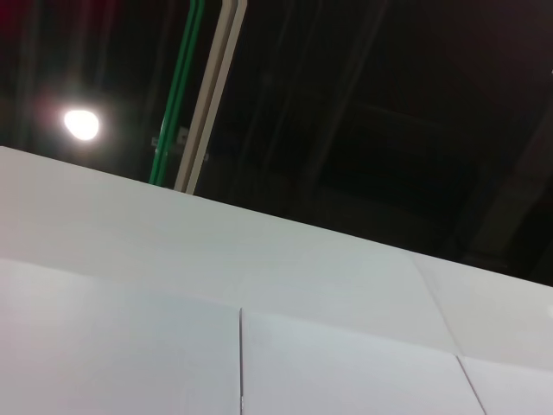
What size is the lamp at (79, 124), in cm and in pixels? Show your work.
Physical span ≈ 15.7 cm
Endpoints: (63, 124), (100, 124)
Span in pixels = 100 − 63 = 37 px
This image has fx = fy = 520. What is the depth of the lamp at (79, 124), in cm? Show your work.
Distance from the camera = focal length × physical span / span in pixels = 520 × 15.7 / 37 = 220.6 cm
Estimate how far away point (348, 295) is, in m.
0.999
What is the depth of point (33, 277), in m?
0.749
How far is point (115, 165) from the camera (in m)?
2.444
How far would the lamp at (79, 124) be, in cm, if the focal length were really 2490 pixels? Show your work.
Distance from the camera = focal length × physical span / span in pixels = 2490 × 15.7 / 37 = 1056.6 cm
